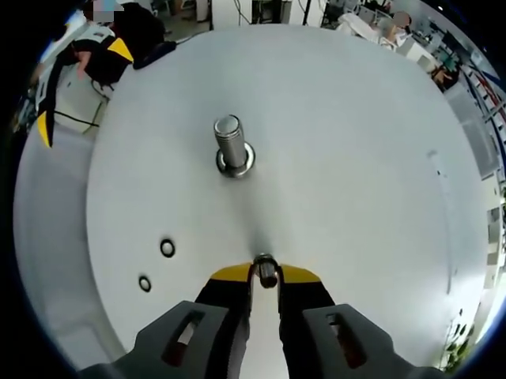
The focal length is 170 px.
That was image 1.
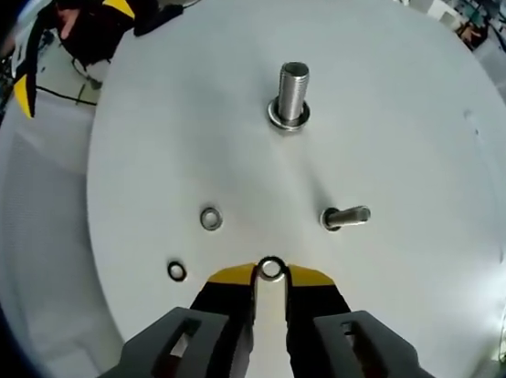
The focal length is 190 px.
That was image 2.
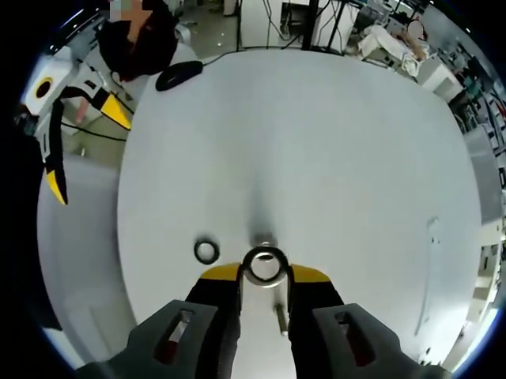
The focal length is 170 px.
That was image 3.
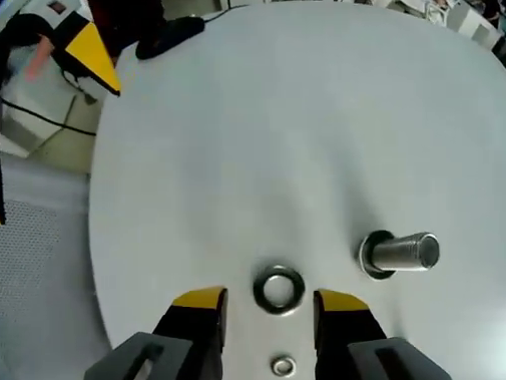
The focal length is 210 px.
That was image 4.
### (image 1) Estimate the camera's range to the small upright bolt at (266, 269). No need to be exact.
That's 120 millimetres.

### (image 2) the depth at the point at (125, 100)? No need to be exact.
Maybe 198 millimetres.

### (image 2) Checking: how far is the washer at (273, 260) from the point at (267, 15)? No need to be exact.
That's roughly 340 millimetres.

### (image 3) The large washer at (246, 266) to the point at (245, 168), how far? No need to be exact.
Somewhere around 137 millimetres.

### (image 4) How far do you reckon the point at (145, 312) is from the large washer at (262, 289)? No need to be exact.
Estimated: 99 millimetres.

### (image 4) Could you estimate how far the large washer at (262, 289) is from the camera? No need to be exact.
135 millimetres from the camera.

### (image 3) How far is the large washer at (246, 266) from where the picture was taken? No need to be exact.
Roughly 118 millimetres.

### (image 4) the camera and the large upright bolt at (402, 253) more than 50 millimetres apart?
yes

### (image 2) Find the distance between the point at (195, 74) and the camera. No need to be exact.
The camera is 193 millimetres from the point at (195, 74).

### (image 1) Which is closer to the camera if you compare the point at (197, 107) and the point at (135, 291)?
It looks like the point at (135, 291) is nearer.

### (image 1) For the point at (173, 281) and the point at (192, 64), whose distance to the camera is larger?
Looks like the point at (192, 64).

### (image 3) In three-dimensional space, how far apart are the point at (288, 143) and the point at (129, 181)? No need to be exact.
About 267 millimetres apart.

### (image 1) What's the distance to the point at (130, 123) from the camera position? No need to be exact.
Somewhere near 181 millimetres.

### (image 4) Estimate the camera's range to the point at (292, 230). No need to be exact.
Maybe 146 millimetres.

